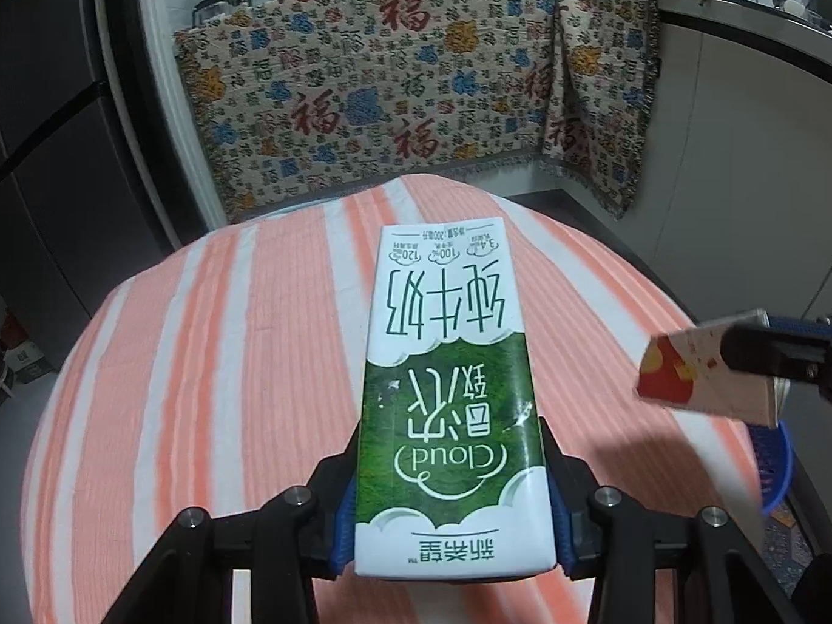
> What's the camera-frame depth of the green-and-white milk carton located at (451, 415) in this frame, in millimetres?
around 95 millimetres
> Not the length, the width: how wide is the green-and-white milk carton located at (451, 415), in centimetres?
around 4.6 centimetres
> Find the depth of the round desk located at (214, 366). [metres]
around 0.261 metres
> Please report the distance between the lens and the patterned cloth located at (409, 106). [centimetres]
around 81.2 centimetres
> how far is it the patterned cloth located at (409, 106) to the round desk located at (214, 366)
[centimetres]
around 80.1 centimetres
